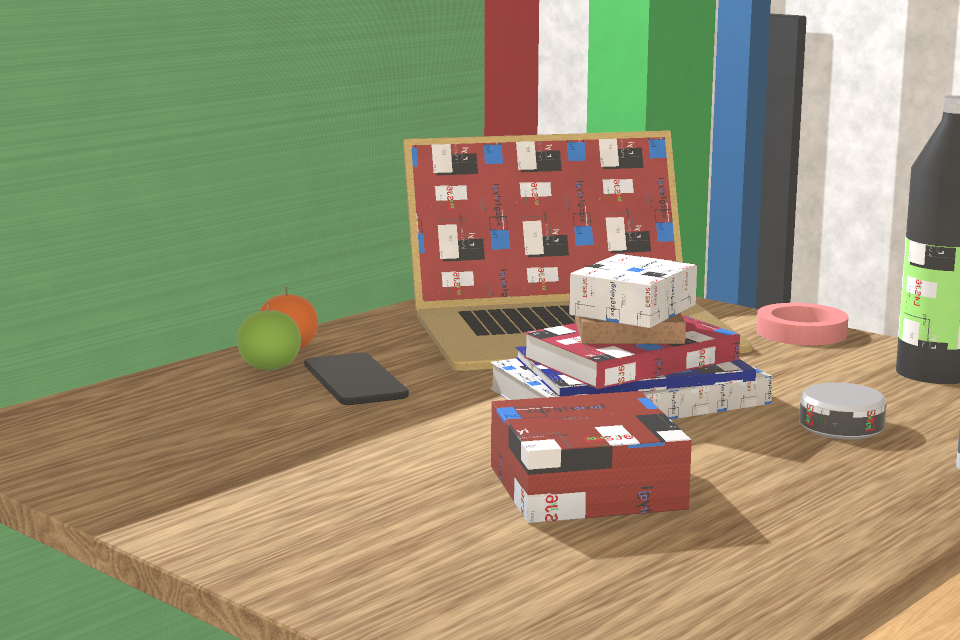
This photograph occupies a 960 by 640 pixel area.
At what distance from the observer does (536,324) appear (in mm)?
1921

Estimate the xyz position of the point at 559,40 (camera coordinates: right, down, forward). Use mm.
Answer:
(251, -882, 4961)

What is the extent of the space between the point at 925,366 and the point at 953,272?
111 mm

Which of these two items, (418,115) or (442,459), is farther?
(418,115)

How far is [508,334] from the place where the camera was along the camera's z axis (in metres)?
1.882

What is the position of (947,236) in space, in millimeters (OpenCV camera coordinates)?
(504, -90, 1694)

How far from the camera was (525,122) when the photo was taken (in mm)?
4060

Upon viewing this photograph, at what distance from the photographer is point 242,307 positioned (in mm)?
2035

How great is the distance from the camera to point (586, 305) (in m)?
1.637

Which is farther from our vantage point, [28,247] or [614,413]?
[28,247]

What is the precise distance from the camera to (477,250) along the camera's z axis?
2019mm

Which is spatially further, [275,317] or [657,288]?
[275,317]

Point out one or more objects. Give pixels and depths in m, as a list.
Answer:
- phone (356, 378): 1.725 m
- can (842, 410): 1.551 m

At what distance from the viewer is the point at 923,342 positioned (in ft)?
5.688

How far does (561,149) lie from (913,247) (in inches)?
20.37

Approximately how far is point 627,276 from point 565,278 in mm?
416

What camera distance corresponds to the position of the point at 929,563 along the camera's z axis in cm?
127.8

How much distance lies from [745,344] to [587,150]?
375mm
